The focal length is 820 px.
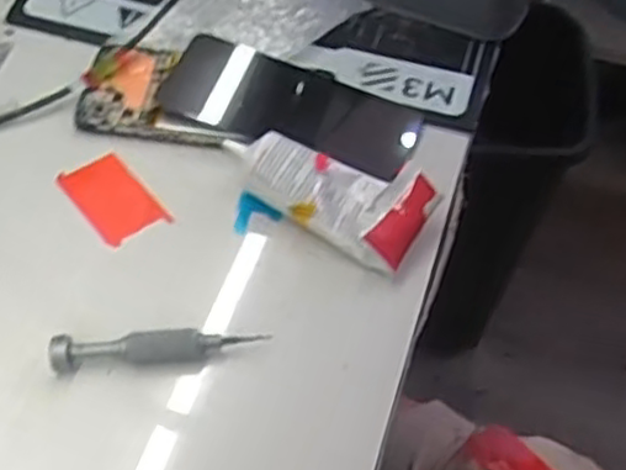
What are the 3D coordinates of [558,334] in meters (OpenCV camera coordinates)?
(0.399, 0.162, 1.331)

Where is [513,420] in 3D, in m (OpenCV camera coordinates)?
(0.304, 0.280, 1.238)

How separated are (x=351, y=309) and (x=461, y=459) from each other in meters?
0.204

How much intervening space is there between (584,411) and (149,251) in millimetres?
962

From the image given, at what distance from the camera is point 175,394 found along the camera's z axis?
15.72 inches

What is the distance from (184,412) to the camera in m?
0.393

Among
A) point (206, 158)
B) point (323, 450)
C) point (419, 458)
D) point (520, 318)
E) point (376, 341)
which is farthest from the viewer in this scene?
point (520, 318)

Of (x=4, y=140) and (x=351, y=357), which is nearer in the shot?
(x=351, y=357)

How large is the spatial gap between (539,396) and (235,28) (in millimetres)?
889

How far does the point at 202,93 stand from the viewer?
0.594m

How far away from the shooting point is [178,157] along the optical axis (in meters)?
0.505

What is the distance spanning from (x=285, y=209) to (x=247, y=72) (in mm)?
136

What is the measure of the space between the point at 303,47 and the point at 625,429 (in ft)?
3.001

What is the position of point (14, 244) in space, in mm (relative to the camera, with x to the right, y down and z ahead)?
(-168, 6, 457)

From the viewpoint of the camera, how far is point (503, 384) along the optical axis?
126.5cm

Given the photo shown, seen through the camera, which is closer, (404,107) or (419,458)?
(404,107)

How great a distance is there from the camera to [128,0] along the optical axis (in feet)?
1.992

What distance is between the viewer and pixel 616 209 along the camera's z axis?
1461 mm

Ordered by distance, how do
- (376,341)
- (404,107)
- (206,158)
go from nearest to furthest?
(376,341), (206,158), (404,107)

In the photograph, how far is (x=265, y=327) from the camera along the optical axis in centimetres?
43.1

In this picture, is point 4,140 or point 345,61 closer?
point 4,140

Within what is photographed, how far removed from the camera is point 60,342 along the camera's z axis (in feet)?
1.337

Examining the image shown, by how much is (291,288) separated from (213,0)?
239mm
